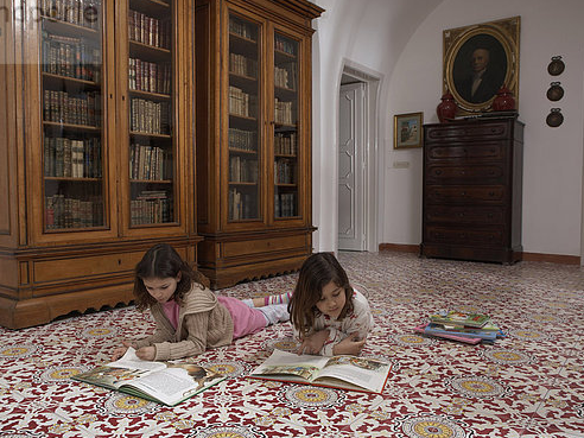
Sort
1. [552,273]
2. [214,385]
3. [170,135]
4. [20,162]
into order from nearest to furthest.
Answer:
[214,385] < [20,162] < [170,135] < [552,273]

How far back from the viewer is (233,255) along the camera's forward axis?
164 inches

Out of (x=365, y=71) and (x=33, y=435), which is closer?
(x=33, y=435)

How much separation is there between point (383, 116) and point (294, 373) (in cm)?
576

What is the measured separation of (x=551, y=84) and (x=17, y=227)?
5.82m

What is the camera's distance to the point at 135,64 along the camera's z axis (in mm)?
3416

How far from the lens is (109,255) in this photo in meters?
3.23

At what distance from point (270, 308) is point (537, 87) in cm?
484

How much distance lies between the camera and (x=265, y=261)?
4.49m

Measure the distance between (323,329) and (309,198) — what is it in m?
2.82

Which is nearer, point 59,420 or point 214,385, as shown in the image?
point 59,420

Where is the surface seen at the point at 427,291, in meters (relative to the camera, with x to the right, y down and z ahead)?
(1.11, 0.59, 4.05)

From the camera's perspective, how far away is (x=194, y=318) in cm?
225

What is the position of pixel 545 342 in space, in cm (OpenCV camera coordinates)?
(132, 64, 260)

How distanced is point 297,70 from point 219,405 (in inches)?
148

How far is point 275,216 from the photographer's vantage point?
4.61 m

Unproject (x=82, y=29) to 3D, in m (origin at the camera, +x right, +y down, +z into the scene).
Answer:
(-1.33, -1.21, 3.10)

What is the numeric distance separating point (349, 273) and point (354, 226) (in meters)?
2.35

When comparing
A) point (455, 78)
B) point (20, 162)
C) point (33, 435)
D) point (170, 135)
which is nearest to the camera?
point (33, 435)

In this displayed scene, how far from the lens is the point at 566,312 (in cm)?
330

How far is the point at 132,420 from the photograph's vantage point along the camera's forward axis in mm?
1611

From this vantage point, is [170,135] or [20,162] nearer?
[20,162]

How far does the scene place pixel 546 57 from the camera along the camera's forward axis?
594 centimetres
